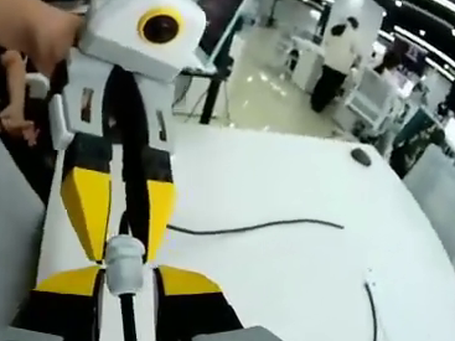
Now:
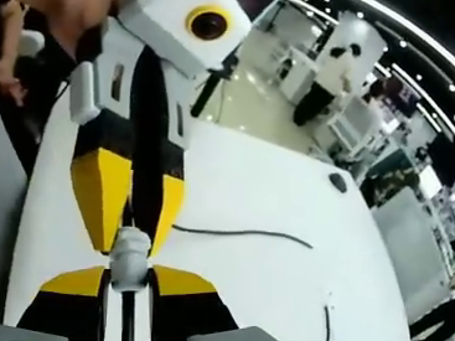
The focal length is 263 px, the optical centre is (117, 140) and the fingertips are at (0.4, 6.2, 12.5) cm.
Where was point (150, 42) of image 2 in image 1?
[115, 60]
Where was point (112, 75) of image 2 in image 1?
[80, 100]
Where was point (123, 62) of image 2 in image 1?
[90, 86]
